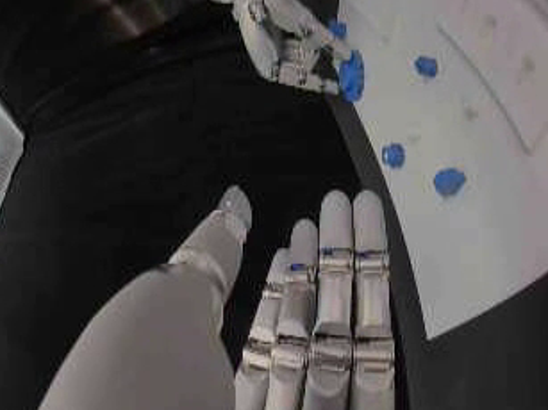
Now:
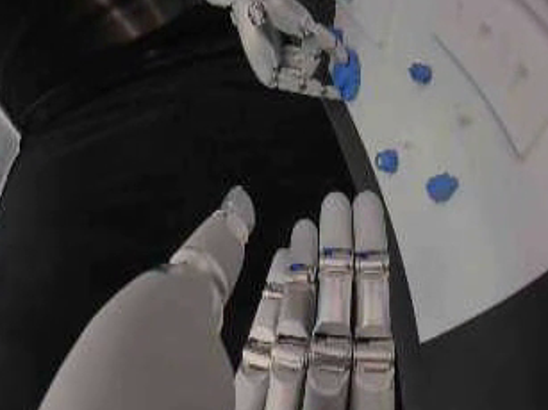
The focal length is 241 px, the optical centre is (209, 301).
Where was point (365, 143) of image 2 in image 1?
[370, 137]
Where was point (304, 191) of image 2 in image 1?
[305, 189]
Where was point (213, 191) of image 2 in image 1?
[212, 191]
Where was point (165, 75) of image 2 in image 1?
[166, 73]
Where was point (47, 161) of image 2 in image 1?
[49, 161]
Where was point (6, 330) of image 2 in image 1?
[9, 330]
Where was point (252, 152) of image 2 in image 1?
[255, 149]
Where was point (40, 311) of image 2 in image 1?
[43, 310]
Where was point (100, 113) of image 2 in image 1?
[102, 112]
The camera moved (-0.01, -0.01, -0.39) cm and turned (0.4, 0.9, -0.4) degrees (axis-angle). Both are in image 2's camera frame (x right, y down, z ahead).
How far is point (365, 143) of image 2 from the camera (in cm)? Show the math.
In image 1: (370, 137)
Lens distortion: too large to triangulate
Depth ~ 25.2 cm
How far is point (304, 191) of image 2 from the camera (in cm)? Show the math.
In image 1: (305, 189)
Lens distortion: too large to triangulate
Depth ~ 74.3 cm
